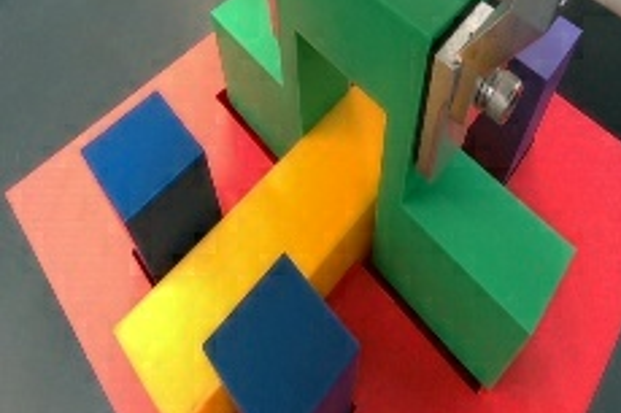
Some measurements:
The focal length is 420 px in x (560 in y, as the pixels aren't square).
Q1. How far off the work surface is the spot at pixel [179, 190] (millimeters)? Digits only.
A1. 103

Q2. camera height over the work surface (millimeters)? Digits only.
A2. 220

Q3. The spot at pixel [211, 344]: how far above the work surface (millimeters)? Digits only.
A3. 110

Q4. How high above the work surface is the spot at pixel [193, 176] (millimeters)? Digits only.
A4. 103

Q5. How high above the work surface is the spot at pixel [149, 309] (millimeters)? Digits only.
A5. 82

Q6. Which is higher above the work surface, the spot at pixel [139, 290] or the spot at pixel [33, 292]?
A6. spot at pixel [139, 290]

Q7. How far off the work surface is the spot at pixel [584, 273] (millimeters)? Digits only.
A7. 54

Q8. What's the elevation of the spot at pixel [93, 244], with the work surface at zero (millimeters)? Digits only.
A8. 54

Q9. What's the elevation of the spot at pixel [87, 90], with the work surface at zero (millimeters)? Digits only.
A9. 0

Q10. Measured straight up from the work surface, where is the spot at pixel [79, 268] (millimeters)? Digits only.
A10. 54

